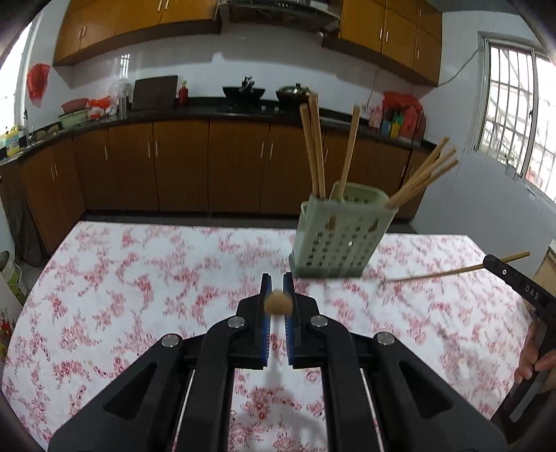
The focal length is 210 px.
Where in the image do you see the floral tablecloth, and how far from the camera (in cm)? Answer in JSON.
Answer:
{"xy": [139, 296], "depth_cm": 24.6}

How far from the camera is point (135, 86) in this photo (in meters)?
1.241

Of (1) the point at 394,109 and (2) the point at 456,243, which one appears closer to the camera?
(2) the point at 456,243

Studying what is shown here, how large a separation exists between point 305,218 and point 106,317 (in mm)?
311

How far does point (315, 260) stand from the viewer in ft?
1.033

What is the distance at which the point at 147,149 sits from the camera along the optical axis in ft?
3.785

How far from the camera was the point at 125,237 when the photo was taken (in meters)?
0.332

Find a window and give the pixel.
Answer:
[518,118]

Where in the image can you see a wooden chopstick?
(277, 303)

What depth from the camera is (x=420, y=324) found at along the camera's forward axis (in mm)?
267

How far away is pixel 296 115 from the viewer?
4.310 feet

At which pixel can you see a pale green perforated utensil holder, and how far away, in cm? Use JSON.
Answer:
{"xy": [339, 236], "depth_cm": 28.9}

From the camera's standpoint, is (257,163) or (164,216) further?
(164,216)

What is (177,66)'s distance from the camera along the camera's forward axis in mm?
1287

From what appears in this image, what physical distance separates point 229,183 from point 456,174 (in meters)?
1.857

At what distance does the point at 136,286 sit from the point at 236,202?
1.266 m

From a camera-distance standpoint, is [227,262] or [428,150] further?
[428,150]

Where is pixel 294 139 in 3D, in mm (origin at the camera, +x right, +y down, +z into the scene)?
(108, -556, 1302)

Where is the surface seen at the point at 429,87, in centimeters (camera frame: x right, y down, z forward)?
(153.2, -139.6, 139.5)

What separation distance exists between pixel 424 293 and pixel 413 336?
0.386 ft

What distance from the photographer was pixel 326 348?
63 mm
